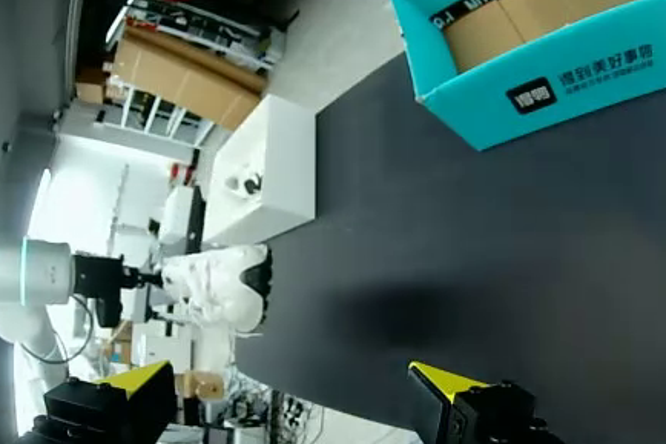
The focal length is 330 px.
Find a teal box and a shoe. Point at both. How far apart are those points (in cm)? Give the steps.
Teal box: at (493, 94), depth ≈ 28.4 cm
Shoe: at (220, 286), depth ≈ 36.1 cm
Difference in the image plane ≈ 37.7 cm
Depth difference = 36.1 − 28.4 = 7.7 cm
Total distance = √(difference in the image plane² + depth difference²) = √(37.7² + 7.7²) = 38.5 cm
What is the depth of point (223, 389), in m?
2.81
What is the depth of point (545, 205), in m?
0.32
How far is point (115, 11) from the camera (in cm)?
325.2
